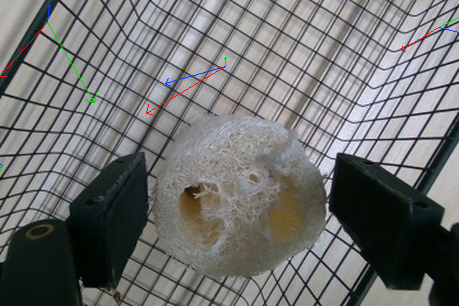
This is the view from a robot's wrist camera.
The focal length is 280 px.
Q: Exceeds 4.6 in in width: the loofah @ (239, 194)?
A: no
